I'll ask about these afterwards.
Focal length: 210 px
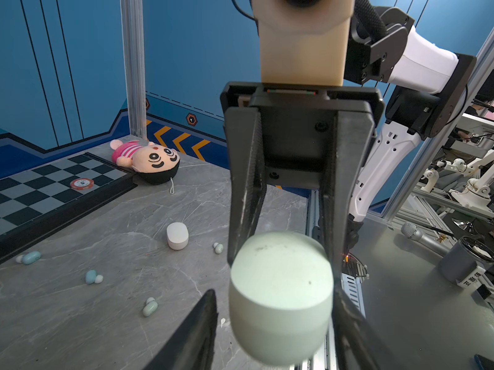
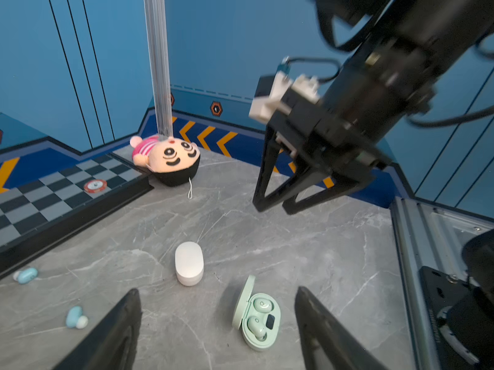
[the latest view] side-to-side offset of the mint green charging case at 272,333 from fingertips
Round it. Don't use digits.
Right six centimetres

